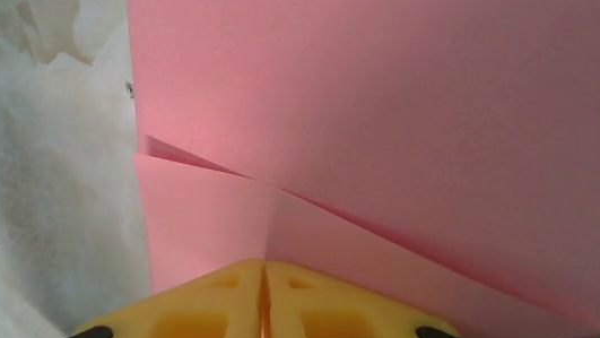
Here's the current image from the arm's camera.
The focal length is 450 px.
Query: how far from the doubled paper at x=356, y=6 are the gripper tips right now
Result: 0.059 meters
